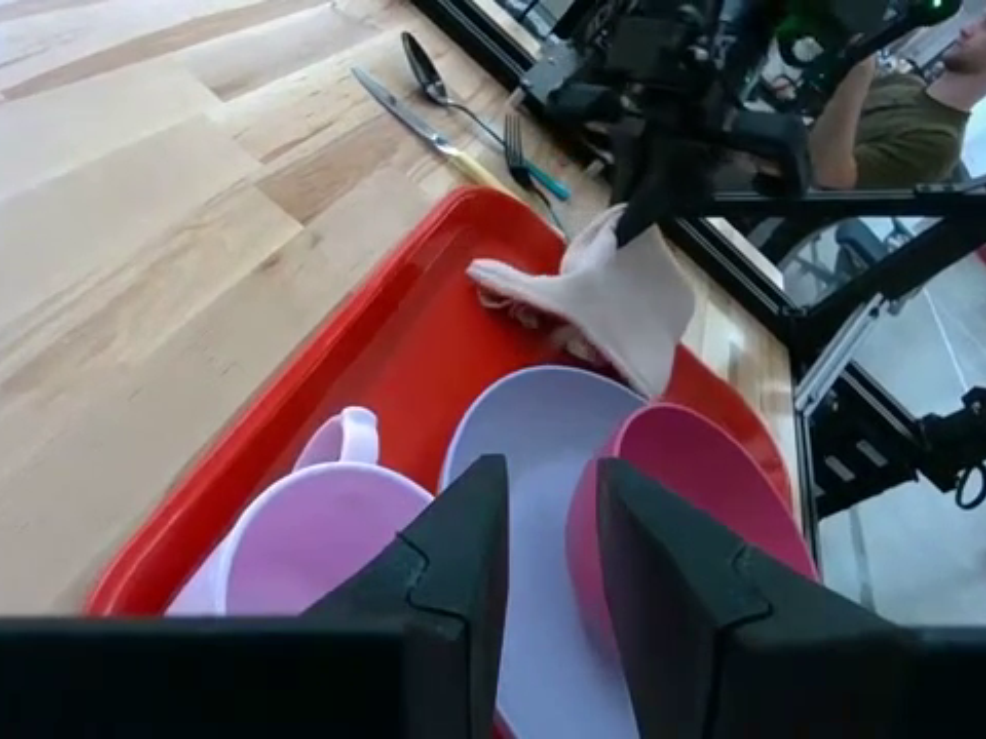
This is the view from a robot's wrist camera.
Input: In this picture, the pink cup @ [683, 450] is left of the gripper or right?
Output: right
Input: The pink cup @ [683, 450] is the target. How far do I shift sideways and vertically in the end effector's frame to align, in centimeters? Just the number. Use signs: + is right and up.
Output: (9.2, -11.4)
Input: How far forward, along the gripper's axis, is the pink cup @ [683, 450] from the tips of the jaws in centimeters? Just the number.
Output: 24.5
